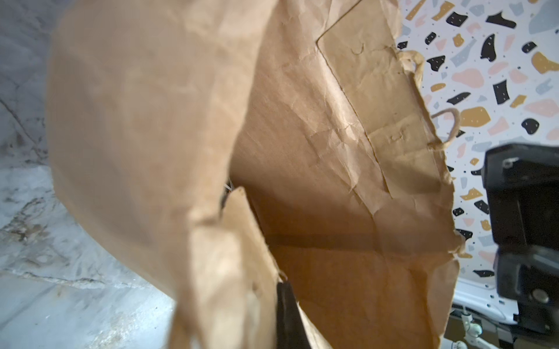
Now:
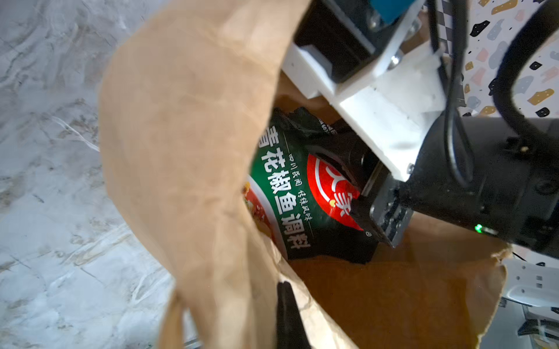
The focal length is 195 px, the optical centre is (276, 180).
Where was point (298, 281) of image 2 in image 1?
moved
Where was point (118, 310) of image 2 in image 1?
out of view
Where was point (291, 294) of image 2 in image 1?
on the gripper
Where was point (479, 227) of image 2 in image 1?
moved
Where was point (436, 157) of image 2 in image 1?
moved
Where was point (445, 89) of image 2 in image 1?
moved
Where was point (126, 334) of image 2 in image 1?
out of view
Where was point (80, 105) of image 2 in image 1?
out of view
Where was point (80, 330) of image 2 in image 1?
out of view
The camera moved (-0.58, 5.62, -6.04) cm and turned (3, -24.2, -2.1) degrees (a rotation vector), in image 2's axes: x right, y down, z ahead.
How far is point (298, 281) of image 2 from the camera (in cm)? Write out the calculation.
Same point in image 1: it moved, so can't triangulate
Depth ≈ 9.3 cm
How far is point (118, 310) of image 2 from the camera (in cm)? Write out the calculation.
Same point in image 1: out of view, so can't triangulate
Depth ≈ 29.0 cm
